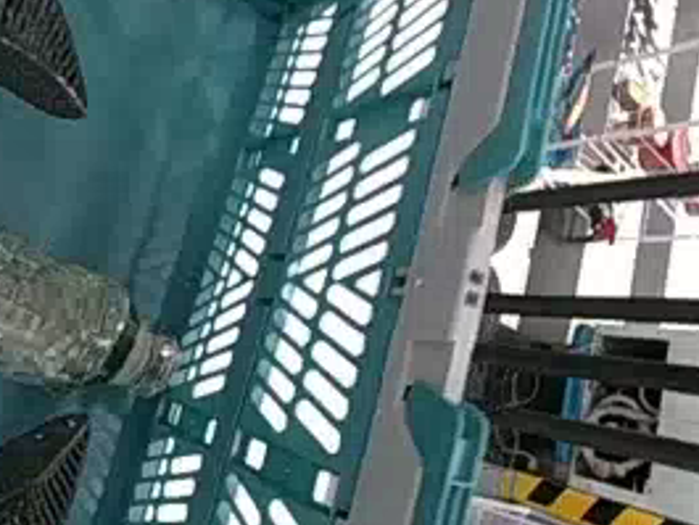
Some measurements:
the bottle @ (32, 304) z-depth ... 25.8 cm.
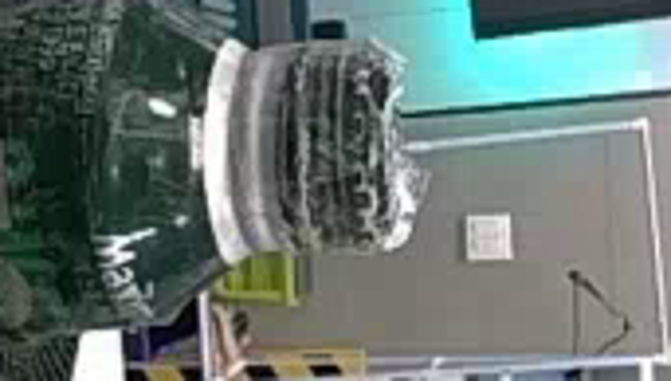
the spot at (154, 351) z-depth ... 207.3 cm.
